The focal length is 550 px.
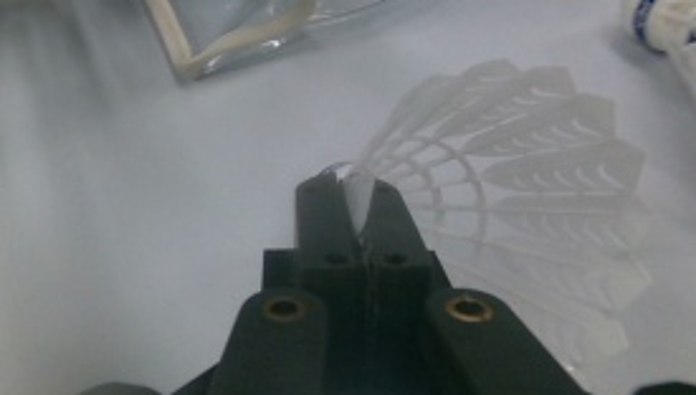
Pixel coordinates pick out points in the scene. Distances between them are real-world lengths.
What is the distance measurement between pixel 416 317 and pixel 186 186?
0.141 metres

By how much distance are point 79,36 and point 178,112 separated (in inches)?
3.95

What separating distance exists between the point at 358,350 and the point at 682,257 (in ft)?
0.396

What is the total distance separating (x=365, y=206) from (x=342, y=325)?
0.033 meters

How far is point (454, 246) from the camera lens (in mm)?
171

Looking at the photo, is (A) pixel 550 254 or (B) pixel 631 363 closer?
(B) pixel 631 363

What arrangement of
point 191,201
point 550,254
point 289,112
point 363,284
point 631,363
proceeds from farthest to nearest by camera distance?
point 289,112, point 191,201, point 550,254, point 631,363, point 363,284

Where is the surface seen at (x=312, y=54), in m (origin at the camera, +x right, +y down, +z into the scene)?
(-0.016, -0.064, 0.244)

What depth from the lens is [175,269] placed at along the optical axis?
0.180 metres

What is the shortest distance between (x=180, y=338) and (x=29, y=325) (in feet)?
0.182

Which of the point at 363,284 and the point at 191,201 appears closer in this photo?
the point at 363,284

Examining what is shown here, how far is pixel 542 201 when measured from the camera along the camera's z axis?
0.581ft

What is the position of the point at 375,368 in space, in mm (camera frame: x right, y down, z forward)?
(4, 26, 85)

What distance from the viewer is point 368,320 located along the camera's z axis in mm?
84

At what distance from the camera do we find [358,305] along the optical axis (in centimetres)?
8.4

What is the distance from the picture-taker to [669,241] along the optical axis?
0.548 feet

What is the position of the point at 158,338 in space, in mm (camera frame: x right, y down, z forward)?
(-58, 43, 165)

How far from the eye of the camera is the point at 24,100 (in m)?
0.252

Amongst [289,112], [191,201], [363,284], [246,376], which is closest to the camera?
[246,376]

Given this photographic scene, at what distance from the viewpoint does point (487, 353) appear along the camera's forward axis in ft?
0.217

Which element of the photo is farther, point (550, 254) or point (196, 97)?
point (196, 97)

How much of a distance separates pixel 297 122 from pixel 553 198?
0.319 ft

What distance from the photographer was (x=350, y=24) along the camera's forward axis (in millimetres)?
254
